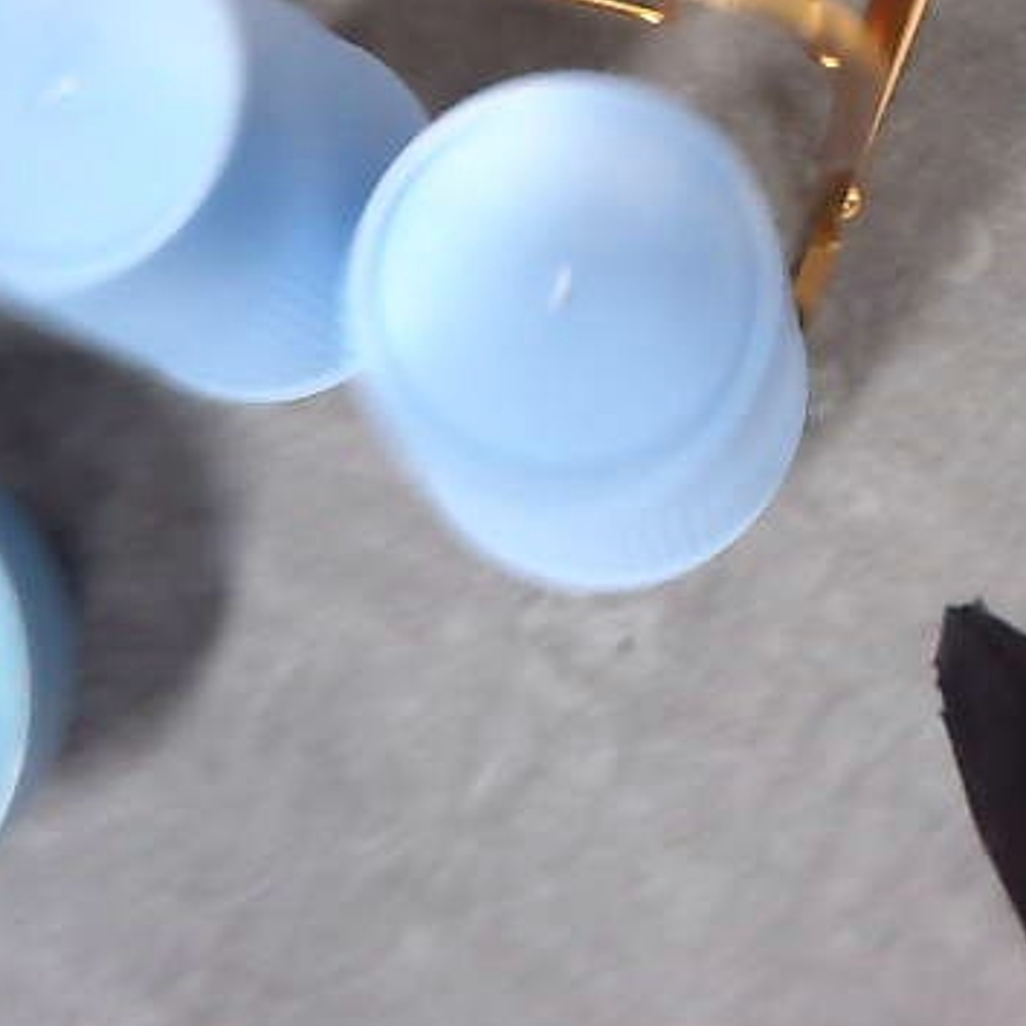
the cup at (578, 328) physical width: 56 millimetres.
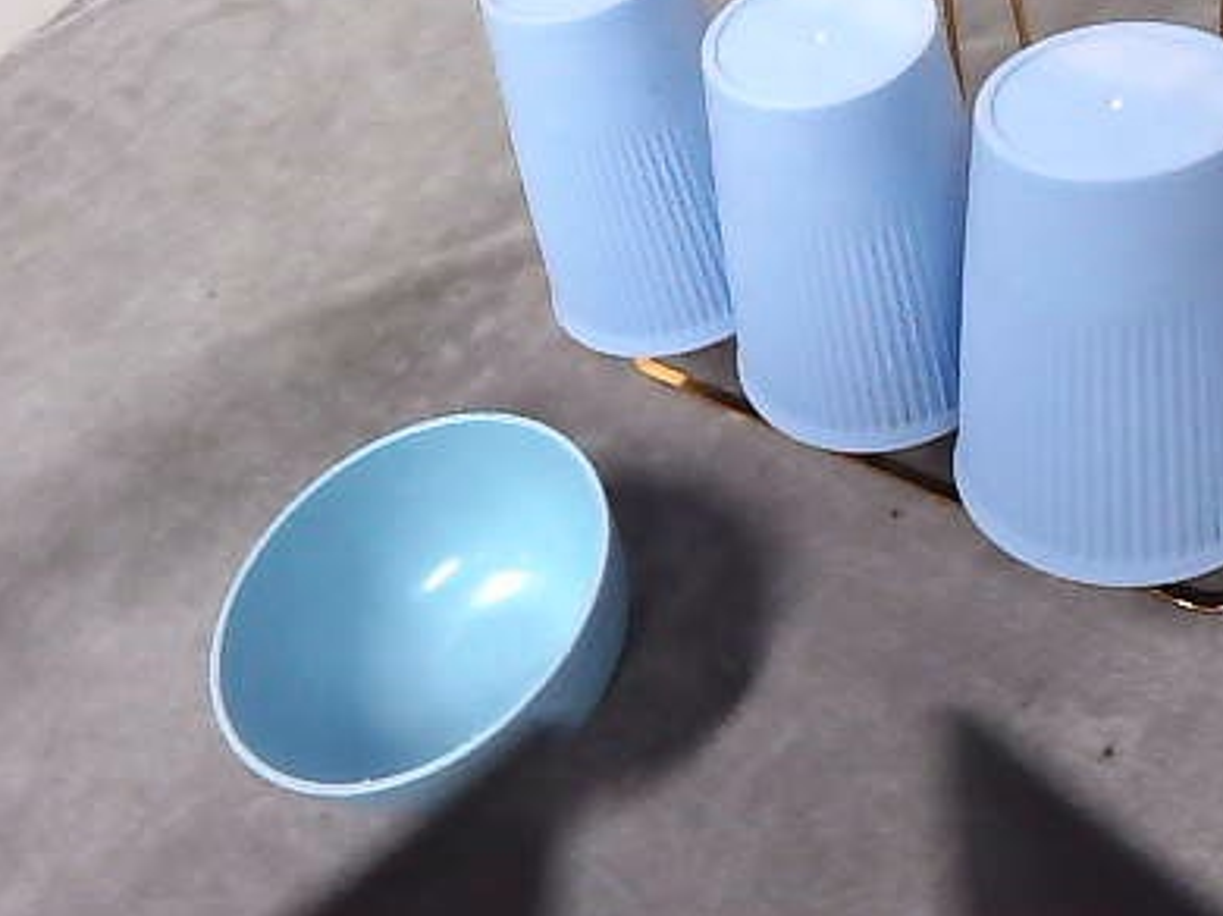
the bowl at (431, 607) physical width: 116 millimetres.
